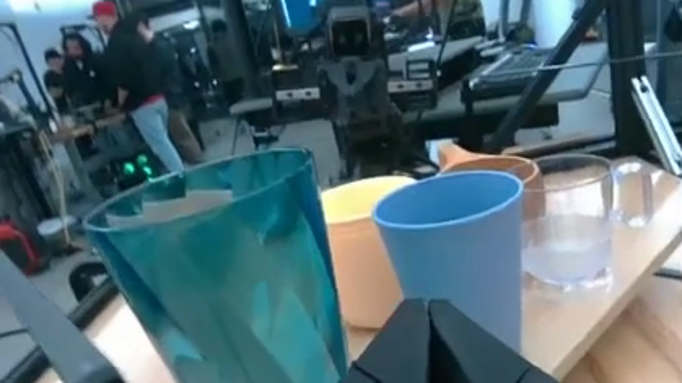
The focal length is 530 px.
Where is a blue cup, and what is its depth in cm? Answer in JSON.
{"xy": [448, 269], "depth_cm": 26.1}
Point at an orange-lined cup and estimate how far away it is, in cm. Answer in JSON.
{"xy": [365, 276], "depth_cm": 35.3}
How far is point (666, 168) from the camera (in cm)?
65.7
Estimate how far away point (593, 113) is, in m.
0.831
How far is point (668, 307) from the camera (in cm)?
39.9
